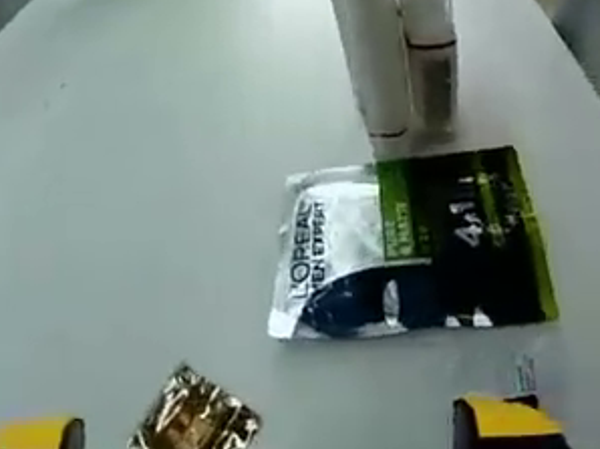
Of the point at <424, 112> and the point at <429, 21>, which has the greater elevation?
The point at <429, 21>
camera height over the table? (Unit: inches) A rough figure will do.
8 inches
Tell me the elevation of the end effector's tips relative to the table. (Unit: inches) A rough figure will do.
4 inches
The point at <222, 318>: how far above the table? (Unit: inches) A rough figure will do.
0 inches
